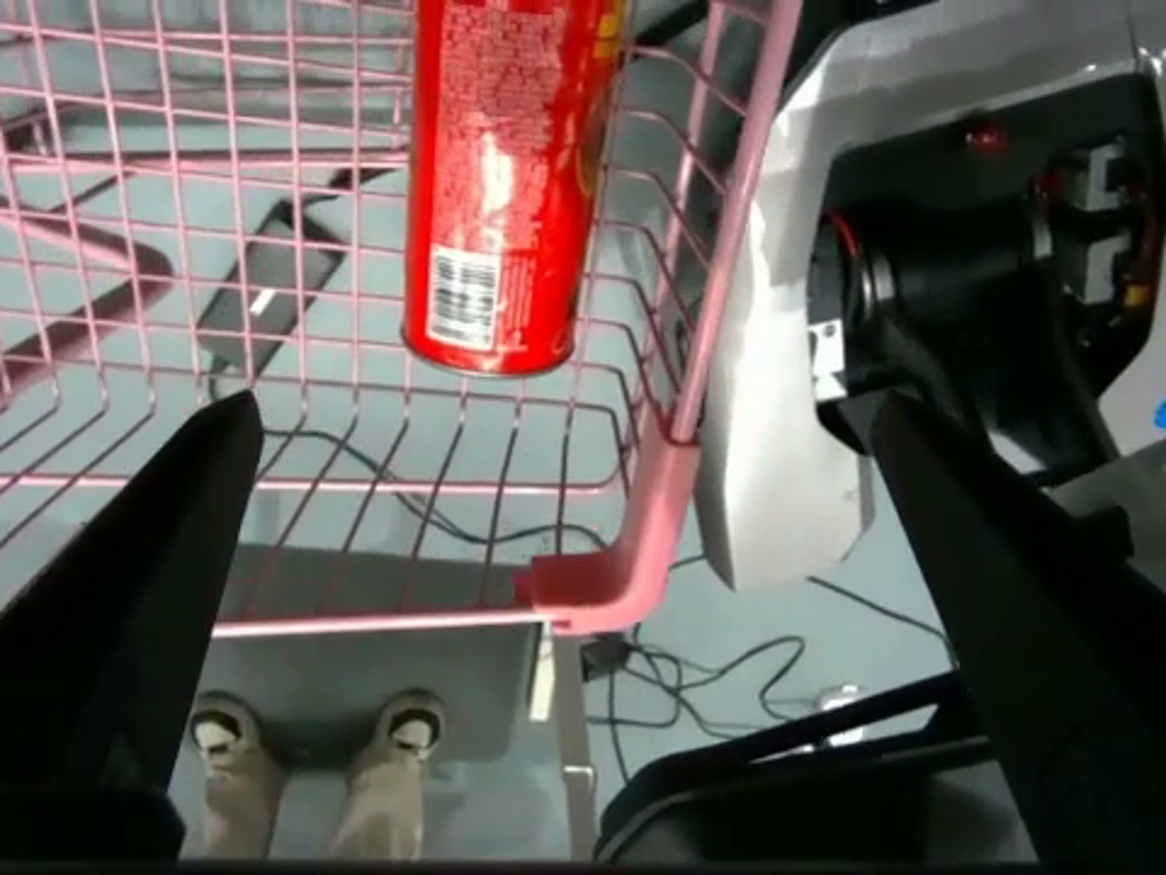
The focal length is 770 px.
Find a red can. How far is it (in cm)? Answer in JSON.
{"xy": [501, 198], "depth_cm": 23.6}
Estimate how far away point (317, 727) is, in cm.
133.0
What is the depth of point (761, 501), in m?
0.843
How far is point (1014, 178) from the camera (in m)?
0.679
